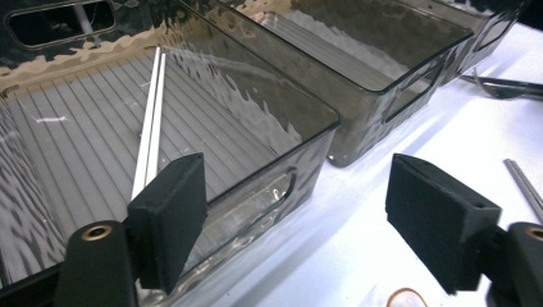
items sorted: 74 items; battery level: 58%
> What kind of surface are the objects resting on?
They are resting on a plain white surface.
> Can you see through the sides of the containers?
Yes, their sides are see-through.
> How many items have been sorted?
74 items have been sorted.
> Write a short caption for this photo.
A dark gripper reaches over smoky plastic bins, one with two thin white sticks inside.
> Estimate the true distance between the surface at (80, 238) and the white chopsticks at pixel (150, 122). In inches, please.
About 7.5 inches apart.
> Between the surface at (396, 117) and the surface at (346, 255), which is further from where the shot was taken?
The more distant is the surface at (396, 117).
